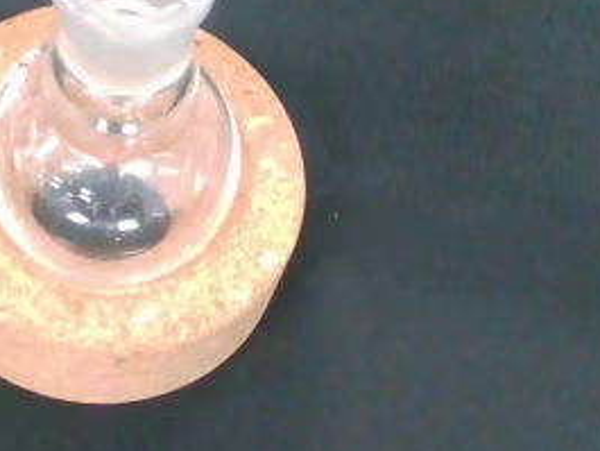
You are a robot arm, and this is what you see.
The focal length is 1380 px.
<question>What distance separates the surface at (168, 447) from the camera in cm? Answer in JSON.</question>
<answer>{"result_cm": 27.8}</answer>
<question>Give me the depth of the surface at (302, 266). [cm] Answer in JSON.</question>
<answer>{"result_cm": 30.3}</answer>
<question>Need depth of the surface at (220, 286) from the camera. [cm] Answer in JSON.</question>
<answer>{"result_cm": 26.4}</answer>
